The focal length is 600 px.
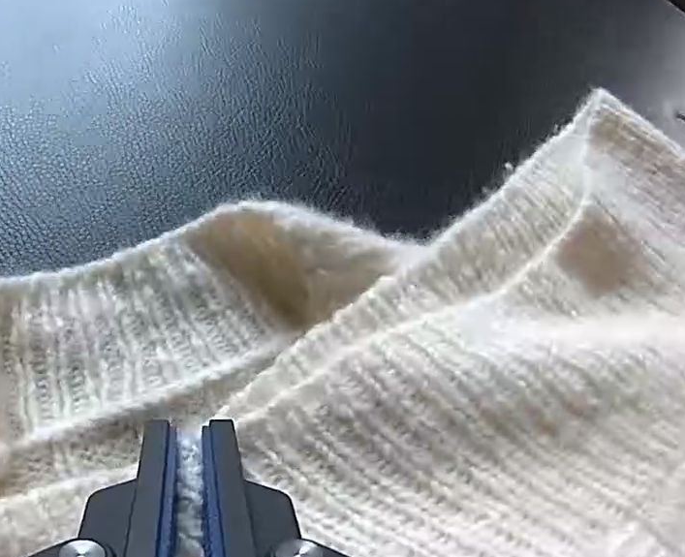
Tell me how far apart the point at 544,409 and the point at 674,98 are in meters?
0.304

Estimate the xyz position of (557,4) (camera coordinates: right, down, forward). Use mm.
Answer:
(156, -180, 359)

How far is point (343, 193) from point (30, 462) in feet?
0.416

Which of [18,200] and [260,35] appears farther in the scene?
[260,35]

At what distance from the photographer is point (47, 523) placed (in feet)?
0.294

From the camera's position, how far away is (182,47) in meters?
0.221

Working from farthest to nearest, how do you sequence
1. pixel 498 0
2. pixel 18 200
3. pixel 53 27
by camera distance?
1. pixel 498 0
2. pixel 53 27
3. pixel 18 200

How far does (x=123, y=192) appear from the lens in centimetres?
17.1

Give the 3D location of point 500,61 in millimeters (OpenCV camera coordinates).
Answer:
(84, -106, 280)

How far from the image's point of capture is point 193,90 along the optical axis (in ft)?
0.678

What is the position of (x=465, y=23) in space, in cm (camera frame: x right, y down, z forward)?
(7.2, -13.3, 29.6)

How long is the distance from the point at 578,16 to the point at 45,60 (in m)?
0.333

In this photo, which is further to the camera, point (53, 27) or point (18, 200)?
point (53, 27)

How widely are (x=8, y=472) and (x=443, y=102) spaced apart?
21.0cm

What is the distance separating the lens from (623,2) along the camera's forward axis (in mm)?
416

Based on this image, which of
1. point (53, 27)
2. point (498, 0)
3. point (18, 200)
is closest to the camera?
point (18, 200)

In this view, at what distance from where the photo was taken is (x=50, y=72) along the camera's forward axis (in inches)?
7.69

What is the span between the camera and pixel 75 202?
16.4 centimetres

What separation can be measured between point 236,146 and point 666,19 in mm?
440

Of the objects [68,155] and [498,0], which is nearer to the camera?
[68,155]

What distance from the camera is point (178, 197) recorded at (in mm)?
175

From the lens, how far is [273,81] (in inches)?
8.70
